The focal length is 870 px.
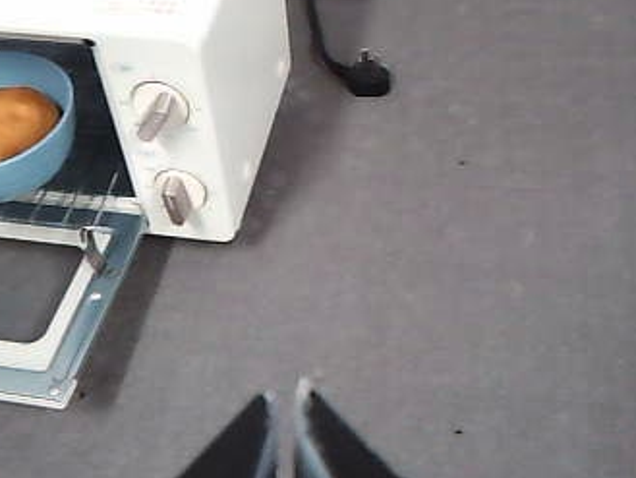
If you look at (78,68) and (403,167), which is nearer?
(78,68)

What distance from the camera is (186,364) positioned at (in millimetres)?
592

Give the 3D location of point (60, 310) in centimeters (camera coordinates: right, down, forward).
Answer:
(-16.9, 4.7, 56.9)

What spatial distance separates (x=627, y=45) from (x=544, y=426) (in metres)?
0.40

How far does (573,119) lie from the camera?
73.4 centimetres

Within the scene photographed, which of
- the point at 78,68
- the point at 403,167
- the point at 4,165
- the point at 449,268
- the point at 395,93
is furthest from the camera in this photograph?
the point at 395,93

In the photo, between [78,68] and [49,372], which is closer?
[49,372]

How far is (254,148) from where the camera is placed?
65.3 centimetres

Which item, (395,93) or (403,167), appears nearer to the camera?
(403,167)

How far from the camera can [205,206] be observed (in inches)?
23.60

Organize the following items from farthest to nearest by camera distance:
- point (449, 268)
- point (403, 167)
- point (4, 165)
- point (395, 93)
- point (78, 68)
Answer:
point (395, 93), point (403, 167), point (449, 268), point (78, 68), point (4, 165)

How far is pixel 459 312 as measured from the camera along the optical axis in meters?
0.61

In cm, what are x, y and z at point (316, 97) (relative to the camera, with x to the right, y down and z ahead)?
(-0.2, -12.4, 76.7)

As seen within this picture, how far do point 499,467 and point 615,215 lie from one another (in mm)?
231

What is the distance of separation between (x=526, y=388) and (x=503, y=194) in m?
0.17

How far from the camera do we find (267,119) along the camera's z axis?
0.69 metres

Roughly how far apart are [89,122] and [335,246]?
0.20 meters

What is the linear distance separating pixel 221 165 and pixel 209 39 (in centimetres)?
9.1

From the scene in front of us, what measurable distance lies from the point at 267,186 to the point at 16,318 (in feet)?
0.71

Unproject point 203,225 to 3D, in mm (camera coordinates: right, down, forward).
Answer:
(-81, -10, 618)

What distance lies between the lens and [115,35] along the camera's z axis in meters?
0.50

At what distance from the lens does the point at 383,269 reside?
25.12 inches

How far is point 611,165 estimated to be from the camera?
0.70m
